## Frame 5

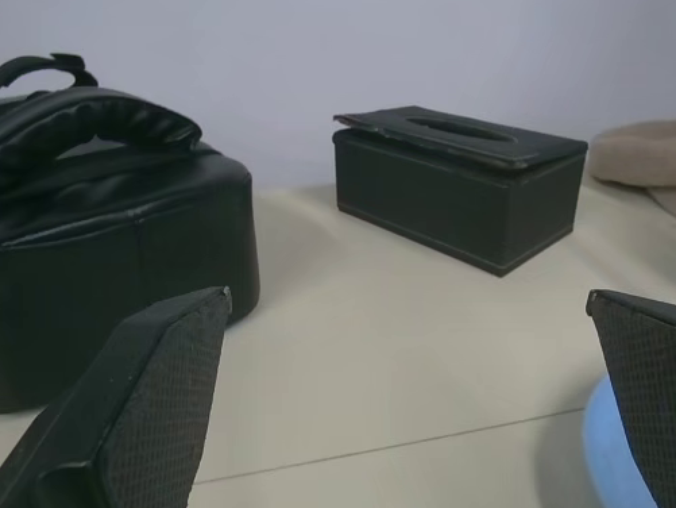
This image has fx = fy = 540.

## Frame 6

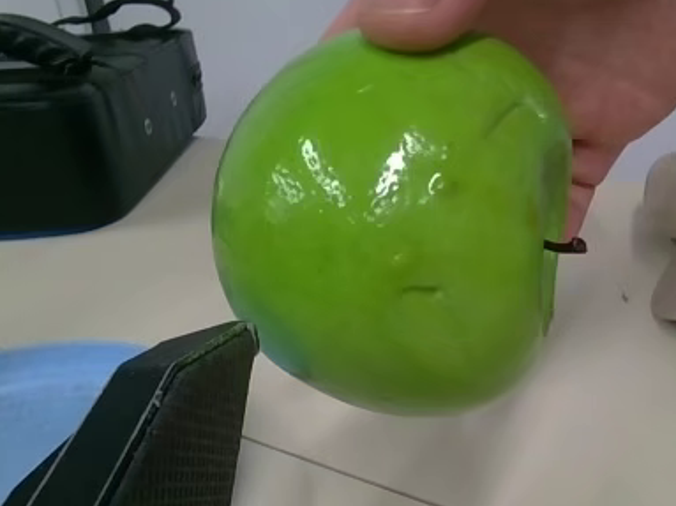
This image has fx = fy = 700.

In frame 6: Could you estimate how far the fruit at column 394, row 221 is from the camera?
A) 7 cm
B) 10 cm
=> B)
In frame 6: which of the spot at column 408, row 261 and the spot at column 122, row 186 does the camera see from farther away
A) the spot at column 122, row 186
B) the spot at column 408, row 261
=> A)
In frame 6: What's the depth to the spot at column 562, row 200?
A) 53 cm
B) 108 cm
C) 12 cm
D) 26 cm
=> C)
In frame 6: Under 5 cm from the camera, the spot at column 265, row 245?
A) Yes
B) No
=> B)
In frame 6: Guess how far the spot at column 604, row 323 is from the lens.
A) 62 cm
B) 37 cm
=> B)
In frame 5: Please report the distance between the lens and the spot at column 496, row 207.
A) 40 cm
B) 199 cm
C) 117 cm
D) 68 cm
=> A)
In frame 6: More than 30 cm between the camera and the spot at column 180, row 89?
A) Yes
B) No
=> A)
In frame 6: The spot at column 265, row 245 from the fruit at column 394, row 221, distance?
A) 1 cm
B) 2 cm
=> B)
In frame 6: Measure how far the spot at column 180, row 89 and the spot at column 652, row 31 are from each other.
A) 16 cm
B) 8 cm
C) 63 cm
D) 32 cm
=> C)
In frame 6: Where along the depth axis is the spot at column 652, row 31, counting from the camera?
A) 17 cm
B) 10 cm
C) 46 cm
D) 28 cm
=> A)
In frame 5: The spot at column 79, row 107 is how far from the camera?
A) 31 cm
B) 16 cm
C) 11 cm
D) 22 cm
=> A)
